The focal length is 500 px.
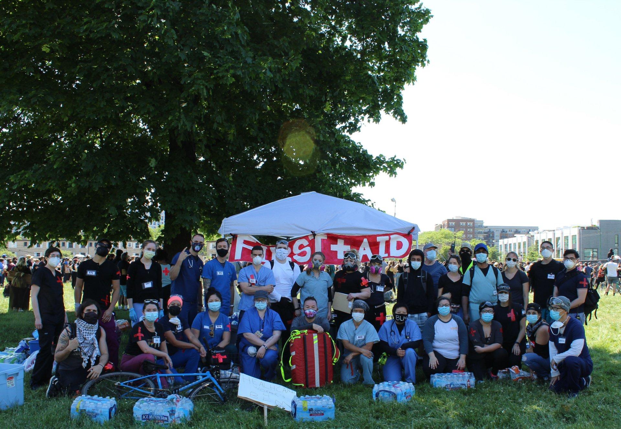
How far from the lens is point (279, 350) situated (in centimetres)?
934

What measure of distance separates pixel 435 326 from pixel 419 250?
131cm

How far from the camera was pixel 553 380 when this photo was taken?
716 cm

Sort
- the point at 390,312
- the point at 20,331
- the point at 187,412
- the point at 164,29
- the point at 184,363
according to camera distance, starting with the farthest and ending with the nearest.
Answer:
the point at 390,312, the point at 20,331, the point at 164,29, the point at 184,363, the point at 187,412

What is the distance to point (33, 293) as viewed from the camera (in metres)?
7.25

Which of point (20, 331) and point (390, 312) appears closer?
point (20, 331)

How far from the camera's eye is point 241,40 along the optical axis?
10.4m

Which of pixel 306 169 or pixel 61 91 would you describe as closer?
pixel 61 91

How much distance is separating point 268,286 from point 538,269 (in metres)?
4.67

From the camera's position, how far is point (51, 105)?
1056 cm

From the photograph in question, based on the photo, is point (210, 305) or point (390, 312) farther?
point (390, 312)

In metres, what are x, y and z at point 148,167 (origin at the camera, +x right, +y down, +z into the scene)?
(-3.68, -1.06, 11.44)

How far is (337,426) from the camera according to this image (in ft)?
18.9

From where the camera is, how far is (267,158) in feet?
44.8

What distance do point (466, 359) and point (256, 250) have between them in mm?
3843

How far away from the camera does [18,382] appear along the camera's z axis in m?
6.44

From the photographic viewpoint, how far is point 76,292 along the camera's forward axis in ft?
26.1

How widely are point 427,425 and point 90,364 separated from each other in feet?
14.8

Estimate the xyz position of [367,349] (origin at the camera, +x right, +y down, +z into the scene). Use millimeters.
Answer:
(900, 2116, 7871)

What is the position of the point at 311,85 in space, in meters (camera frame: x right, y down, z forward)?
(0.02, -3.31, 12.86)

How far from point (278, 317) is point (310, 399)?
1960mm

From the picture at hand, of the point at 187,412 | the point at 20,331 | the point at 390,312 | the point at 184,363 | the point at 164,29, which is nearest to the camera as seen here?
the point at 187,412

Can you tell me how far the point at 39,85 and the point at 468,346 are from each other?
9933mm
